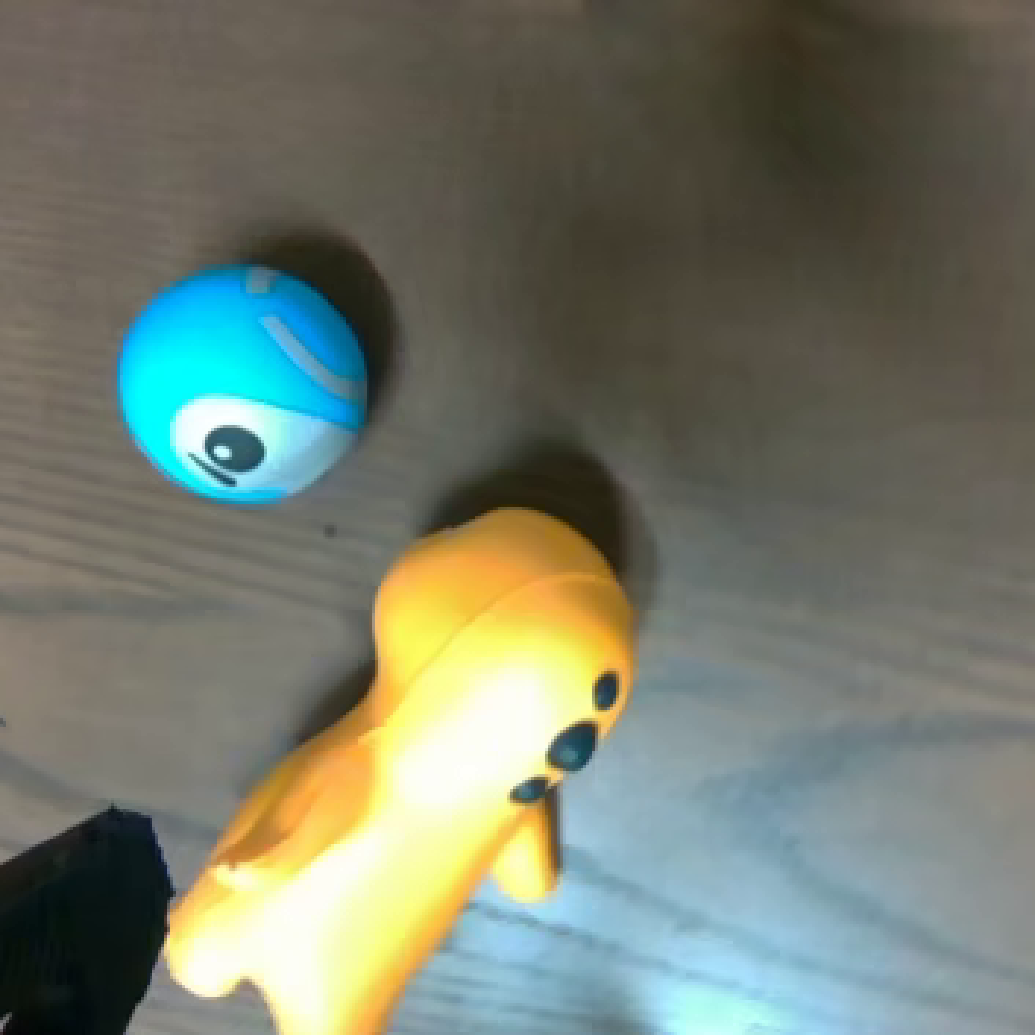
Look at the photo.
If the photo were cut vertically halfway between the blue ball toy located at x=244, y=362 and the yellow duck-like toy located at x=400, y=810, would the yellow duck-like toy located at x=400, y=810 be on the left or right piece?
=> Right.
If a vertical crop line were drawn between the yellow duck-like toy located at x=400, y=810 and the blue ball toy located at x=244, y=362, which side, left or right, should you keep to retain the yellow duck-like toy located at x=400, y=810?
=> Right.
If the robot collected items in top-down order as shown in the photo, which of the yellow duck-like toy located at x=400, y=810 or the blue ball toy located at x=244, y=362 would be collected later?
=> The yellow duck-like toy.
